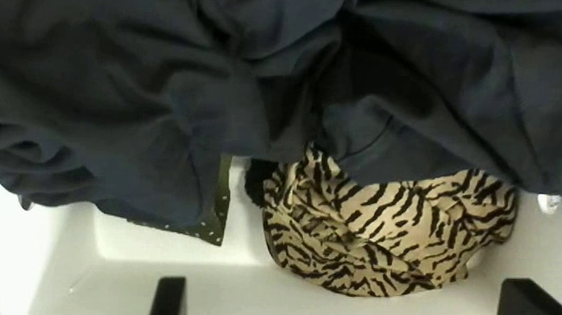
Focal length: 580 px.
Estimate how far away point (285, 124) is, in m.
0.373
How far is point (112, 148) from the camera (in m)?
0.292
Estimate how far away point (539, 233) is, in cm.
39.9
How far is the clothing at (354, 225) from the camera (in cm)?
44.2
